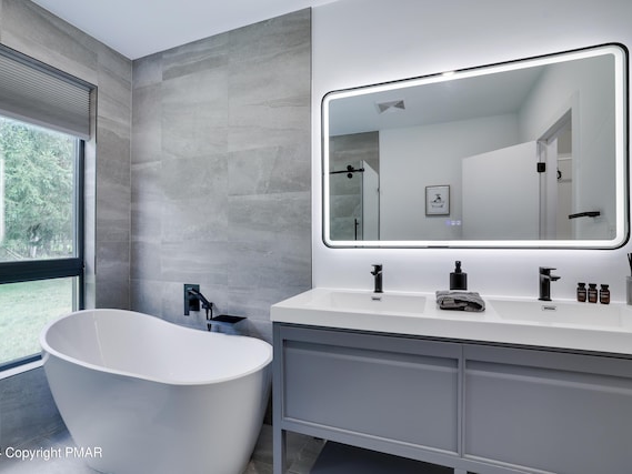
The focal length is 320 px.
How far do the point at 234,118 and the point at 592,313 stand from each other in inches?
85.6

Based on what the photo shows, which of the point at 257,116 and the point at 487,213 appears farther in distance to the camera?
the point at 257,116

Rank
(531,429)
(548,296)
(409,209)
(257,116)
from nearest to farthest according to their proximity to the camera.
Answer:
1. (531,429)
2. (548,296)
3. (409,209)
4. (257,116)

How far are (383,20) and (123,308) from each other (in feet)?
8.65

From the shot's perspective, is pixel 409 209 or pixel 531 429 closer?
pixel 531 429

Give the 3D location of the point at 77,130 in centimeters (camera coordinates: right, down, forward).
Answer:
(-163, -73, 218)

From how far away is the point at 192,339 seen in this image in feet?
6.69

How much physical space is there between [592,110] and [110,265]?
118 inches

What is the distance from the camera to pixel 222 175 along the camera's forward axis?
2.18 metres

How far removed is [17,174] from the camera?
1.94 metres

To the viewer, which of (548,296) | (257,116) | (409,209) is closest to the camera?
(548,296)

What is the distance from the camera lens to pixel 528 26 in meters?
1.51

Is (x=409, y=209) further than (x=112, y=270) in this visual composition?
No

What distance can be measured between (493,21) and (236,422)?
2.25 meters

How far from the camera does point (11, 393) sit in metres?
1.81

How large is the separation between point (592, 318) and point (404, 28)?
64.8 inches

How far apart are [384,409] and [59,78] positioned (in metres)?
2.70

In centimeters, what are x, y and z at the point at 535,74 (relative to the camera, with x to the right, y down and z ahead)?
(105, -77, 152)

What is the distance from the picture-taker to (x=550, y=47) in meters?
1.49

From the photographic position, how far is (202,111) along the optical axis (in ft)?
7.37

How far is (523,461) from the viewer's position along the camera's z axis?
105 centimetres

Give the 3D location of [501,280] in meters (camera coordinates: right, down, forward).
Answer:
(0.90, 0.21, 1.54)

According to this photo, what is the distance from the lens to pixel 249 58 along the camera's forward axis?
6.87ft
